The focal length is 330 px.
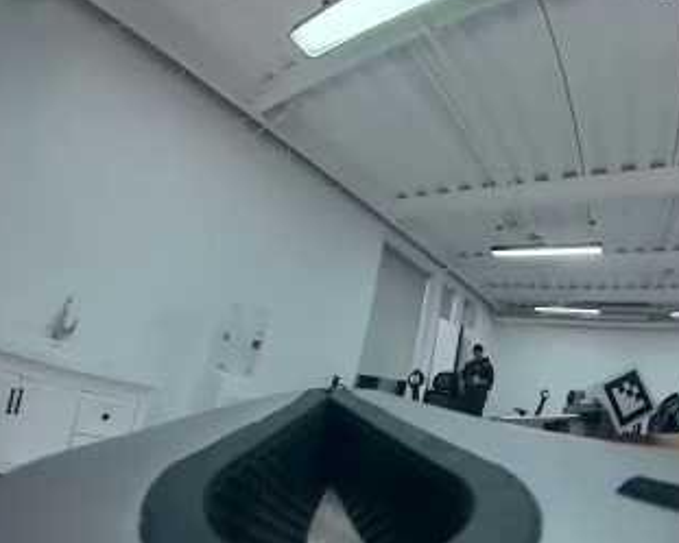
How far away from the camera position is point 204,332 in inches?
90.86

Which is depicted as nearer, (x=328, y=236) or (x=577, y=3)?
(x=577, y=3)

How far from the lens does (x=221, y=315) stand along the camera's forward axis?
95.18 inches

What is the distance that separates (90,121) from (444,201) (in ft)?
10.423

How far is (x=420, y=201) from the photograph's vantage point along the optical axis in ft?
11.503

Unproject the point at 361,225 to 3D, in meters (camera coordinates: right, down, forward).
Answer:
(0.248, -0.514, 3.656)

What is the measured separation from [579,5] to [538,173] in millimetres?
1608

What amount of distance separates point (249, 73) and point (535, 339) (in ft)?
17.697

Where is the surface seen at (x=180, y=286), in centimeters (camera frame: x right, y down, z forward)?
(-111.4, 12.4, 216.4)

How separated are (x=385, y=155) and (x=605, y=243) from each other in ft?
9.654

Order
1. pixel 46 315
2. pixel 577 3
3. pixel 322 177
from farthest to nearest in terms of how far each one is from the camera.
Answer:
1. pixel 322 177
2. pixel 46 315
3. pixel 577 3

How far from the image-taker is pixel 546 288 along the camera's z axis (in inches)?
184.65

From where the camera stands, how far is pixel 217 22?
68.71 inches

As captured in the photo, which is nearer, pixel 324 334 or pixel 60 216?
pixel 60 216

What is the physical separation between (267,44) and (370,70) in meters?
0.736

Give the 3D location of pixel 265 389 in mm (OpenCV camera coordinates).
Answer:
(-625, 1019, 2722)

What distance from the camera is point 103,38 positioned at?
1578mm

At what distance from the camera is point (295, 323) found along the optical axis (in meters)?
2.965

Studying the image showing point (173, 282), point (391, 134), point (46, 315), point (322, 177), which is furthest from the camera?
point (322, 177)

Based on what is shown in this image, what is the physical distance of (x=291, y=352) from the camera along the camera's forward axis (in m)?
2.937

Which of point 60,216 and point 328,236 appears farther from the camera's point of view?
point 328,236

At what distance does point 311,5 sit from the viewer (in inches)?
60.58

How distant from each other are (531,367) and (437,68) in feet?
15.411
